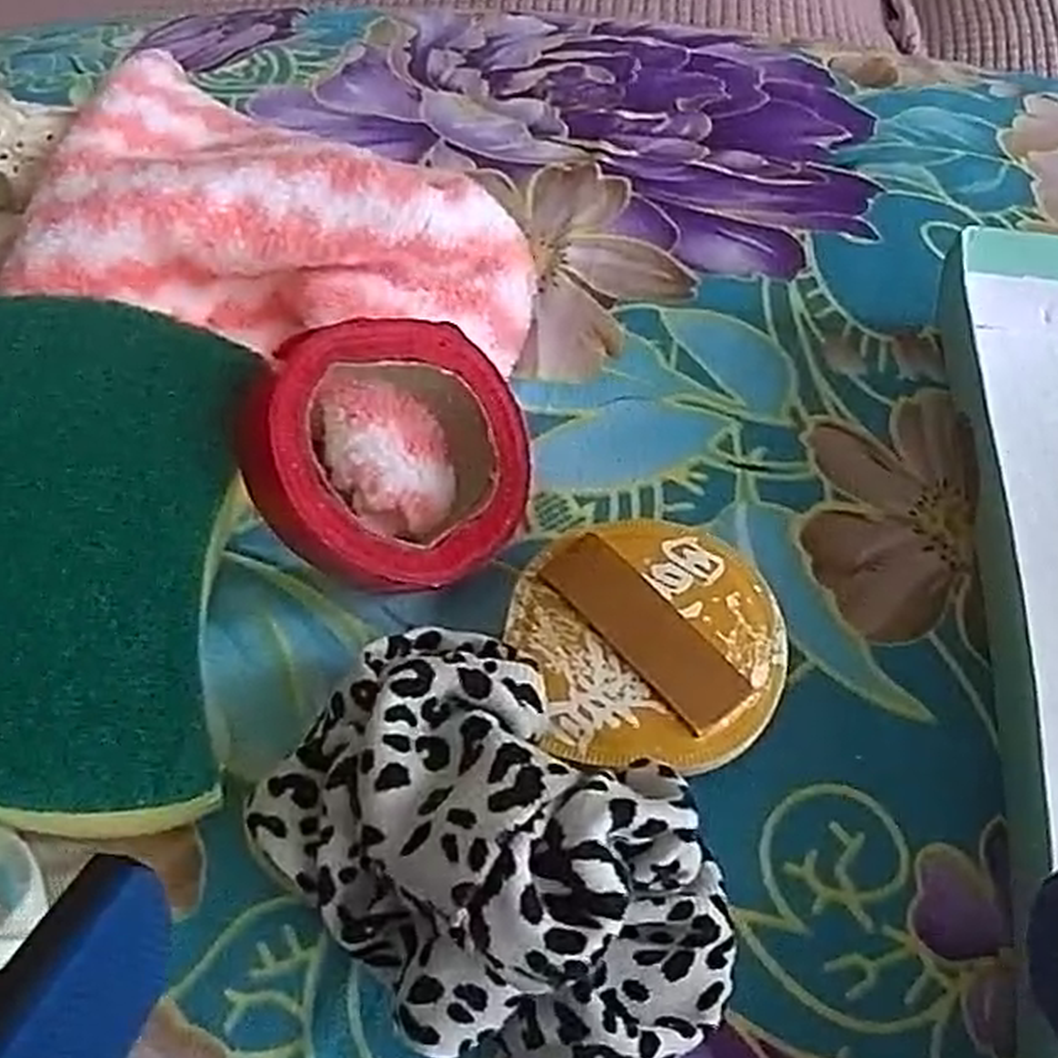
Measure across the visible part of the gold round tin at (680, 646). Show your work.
Actual span ~ 4.9 cm
Opposite edges: (506, 635), (788, 654)
Span in the image = sqrt((788 - 506)**2 + (654 - 635)**2) = 283 px
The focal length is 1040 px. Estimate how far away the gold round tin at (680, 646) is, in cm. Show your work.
Depth = focal length * actual span / span in the image = 1040 * 4.9 / 283 = 18.0 cm
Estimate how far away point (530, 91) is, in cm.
31.6
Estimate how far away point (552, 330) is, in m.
0.248
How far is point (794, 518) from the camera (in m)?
0.213
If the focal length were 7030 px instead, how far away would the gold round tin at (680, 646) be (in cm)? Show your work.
Depth = focal length * actual span / span in the image = 7030 * 4.9 / 283 = 121.7 cm
